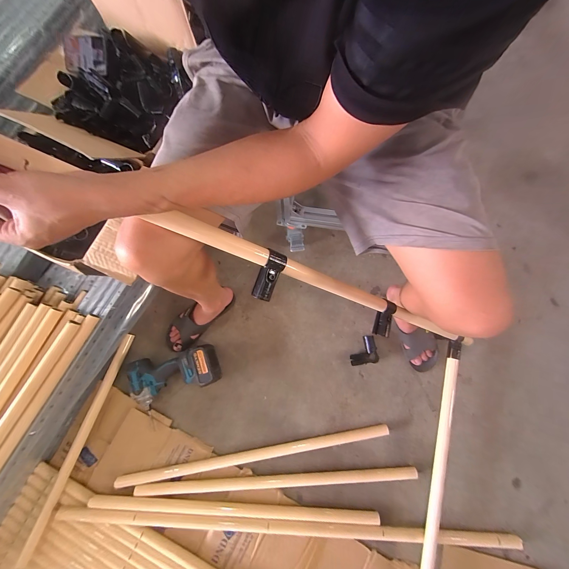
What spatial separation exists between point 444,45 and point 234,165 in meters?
0.19

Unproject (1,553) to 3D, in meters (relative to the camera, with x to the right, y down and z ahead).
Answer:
(-0.739, 0.702, 0.651)

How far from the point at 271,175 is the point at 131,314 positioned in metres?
0.67

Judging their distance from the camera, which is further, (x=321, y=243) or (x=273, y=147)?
(x=321, y=243)

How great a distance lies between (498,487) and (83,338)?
3.870 ft

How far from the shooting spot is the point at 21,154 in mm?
245

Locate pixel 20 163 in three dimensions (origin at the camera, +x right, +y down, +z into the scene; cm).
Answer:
(-26.0, -11.9, 24.5)

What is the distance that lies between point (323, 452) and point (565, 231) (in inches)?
41.88

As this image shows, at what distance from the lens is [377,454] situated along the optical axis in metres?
0.69

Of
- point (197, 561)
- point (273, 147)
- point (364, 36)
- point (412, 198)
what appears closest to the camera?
point (364, 36)

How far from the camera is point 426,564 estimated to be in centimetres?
62.6

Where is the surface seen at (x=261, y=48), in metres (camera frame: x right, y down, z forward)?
(-0.023, -0.238, 0.251)

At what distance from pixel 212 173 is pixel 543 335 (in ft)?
3.44

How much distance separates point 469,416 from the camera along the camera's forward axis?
722 mm

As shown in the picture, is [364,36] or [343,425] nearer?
[364,36]

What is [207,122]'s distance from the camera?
1.147 ft

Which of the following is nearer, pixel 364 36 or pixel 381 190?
pixel 364 36

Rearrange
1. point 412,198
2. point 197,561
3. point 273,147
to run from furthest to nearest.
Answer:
point 197,561
point 412,198
point 273,147

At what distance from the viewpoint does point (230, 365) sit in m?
0.78

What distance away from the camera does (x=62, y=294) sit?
0.69 metres

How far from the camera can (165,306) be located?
81.5 centimetres

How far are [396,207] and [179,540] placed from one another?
3.128ft

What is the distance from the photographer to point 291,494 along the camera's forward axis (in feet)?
2.26
